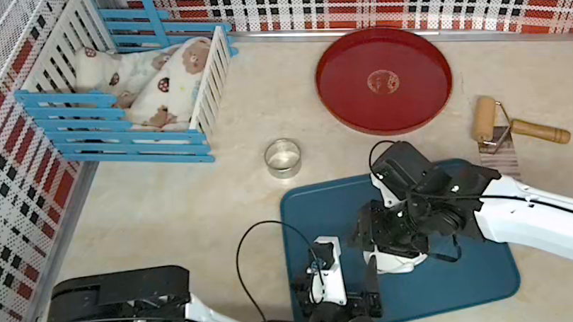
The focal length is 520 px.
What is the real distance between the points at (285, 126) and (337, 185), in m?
0.186
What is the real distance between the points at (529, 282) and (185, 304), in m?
0.603
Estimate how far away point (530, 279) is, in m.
0.867
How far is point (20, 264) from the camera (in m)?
0.880
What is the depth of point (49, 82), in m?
0.946
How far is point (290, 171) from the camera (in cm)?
99.3
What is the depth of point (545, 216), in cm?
53.5
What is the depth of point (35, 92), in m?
0.895
